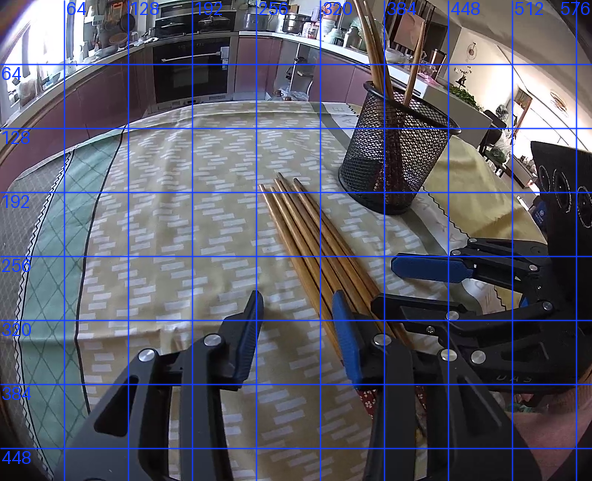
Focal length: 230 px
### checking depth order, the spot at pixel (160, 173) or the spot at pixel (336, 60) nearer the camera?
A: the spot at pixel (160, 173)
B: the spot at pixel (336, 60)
A: the spot at pixel (160, 173)

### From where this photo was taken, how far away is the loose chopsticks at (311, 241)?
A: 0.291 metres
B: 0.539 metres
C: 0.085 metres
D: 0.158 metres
D: 0.158 metres

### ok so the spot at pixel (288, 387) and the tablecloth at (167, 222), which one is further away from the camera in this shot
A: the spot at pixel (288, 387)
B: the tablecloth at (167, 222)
B: the tablecloth at (167, 222)

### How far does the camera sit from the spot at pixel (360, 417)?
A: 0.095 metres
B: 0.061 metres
A: 0.095 metres

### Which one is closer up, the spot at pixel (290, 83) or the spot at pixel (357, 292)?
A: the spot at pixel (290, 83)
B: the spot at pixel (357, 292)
B: the spot at pixel (357, 292)

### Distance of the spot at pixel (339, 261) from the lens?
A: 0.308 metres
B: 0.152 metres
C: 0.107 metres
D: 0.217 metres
B: 0.152 metres

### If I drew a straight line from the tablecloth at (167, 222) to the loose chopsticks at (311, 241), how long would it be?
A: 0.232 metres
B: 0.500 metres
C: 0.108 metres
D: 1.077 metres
C: 0.108 metres

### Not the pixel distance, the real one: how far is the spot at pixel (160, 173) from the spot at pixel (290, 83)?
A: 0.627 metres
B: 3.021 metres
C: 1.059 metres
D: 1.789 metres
D: 1.789 metres

